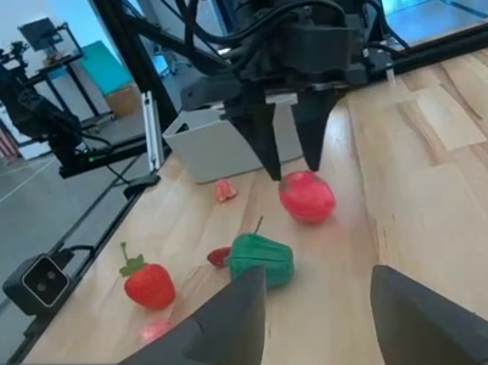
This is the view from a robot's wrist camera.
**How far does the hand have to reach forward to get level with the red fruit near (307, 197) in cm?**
25.8 centimeters.

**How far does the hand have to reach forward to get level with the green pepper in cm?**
18.8 centimeters.

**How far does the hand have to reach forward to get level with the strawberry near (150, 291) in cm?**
20.6 centimeters.

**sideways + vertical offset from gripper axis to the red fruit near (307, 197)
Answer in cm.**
Right: 0.8 centimeters, down: 6.4 centimeters.

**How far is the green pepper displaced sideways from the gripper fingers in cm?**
Left: 3.6 centimeters.

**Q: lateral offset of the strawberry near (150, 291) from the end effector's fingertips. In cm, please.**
Left: 13.3 centimeters.

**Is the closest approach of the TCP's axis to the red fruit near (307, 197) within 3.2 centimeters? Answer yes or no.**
No.

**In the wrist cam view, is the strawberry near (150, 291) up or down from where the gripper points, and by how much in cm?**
Down: 13.4 centimeters.

